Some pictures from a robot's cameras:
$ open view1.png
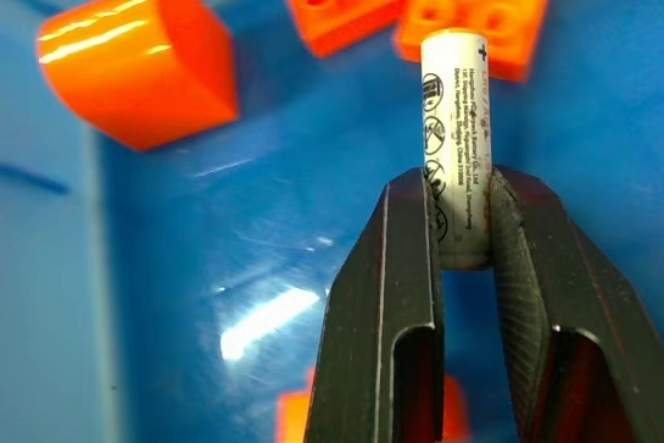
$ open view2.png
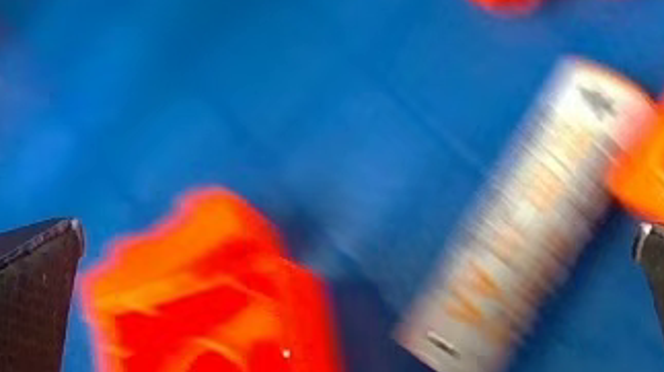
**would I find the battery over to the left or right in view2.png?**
right

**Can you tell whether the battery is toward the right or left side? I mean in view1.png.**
right

